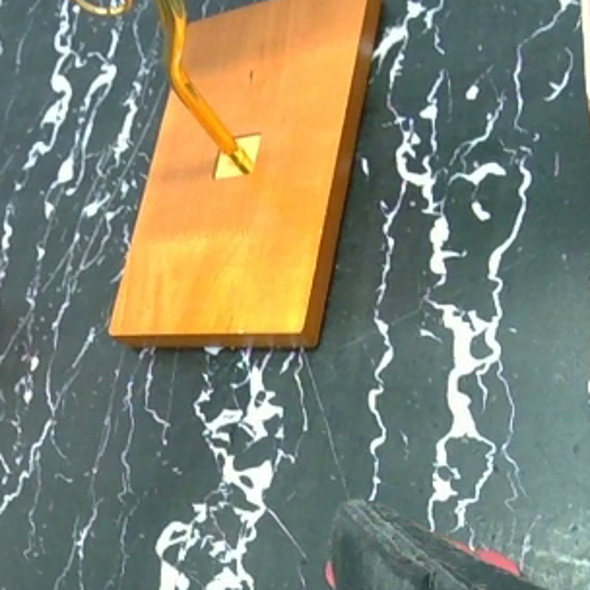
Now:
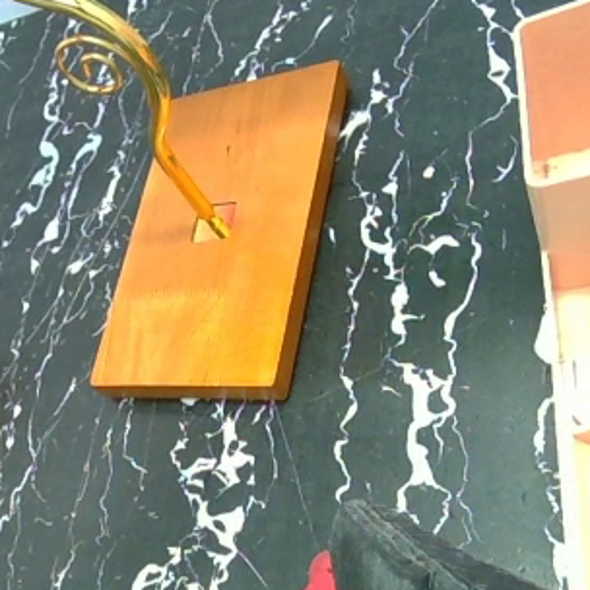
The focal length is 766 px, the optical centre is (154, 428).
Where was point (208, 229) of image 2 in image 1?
[231, 165]
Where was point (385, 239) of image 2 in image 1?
[423, 169]
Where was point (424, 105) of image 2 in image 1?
[467, 17]
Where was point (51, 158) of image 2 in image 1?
[63, 92]
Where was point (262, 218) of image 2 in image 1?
[289, 150]
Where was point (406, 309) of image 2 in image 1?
[447, 246]
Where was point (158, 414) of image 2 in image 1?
[181, 363]
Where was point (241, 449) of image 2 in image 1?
[269, 400]
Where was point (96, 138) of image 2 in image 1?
[110, 70]
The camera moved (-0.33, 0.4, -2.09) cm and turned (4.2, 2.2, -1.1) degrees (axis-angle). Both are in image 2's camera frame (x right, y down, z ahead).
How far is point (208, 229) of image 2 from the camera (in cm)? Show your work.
Same point in image 1: (231, 165)
Lens distortion: small
Without the rotation = (231, 165) rotated by (-4.2, -2.2, 1.1) degrees = (204, 228)
Parallax in x = 204 − 208 = -4 px, too small to triangulate
Estimated depth ≈ 44.8 cm
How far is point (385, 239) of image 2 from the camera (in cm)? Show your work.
Same point in image 1: (423, 169)
Lens distortion: small
Without the rotation = (423, 169) rotated by (-4.2, -2.2, 1.1) degrees = (389, 238)
Parallax in x = 389 − 385 = 4 px, too small to triangulate
Estimated depth ≈ 40.7 cm
